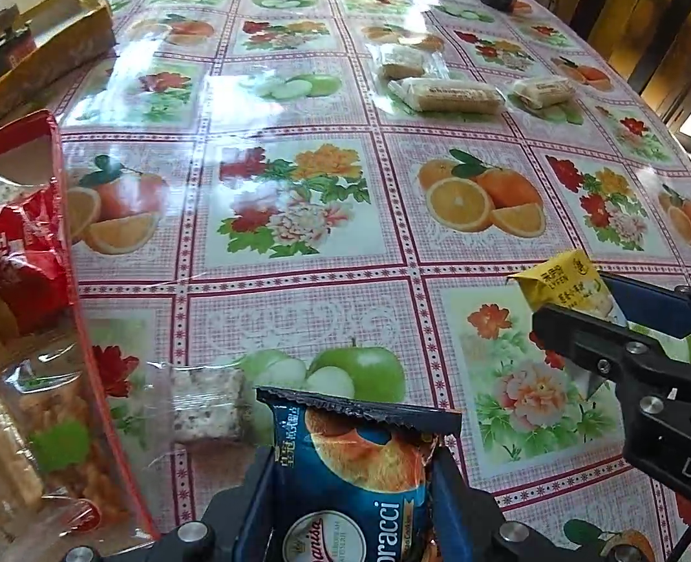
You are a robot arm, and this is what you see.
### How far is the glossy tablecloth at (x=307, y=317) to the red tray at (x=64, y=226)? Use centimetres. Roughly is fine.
13

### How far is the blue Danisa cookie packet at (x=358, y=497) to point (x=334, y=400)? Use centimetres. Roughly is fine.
3

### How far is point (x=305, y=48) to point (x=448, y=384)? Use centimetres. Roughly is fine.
33

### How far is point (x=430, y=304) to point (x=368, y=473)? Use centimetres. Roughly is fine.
12

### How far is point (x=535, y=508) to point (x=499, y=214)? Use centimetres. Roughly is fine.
17

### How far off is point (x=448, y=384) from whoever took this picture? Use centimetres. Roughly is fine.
18

